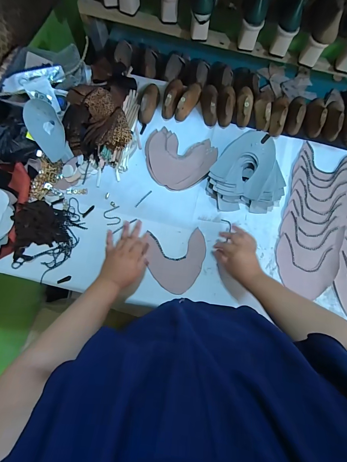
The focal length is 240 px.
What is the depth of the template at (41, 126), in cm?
64.3
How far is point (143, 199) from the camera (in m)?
0.67
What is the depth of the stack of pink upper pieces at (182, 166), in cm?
69.2
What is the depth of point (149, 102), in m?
0.69
